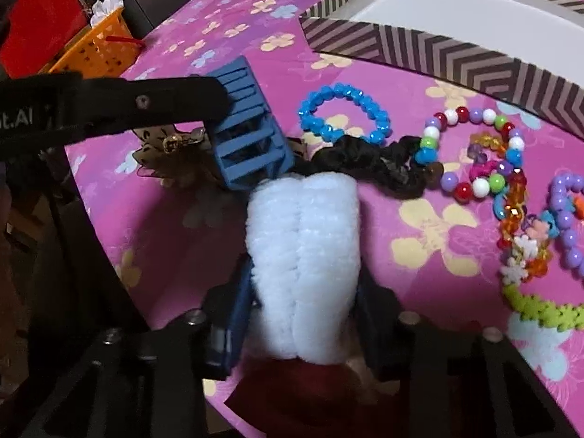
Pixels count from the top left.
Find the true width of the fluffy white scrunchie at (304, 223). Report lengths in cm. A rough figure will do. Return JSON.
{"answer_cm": 4}
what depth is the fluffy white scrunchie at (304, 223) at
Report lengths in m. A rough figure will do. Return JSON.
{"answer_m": 0.11}
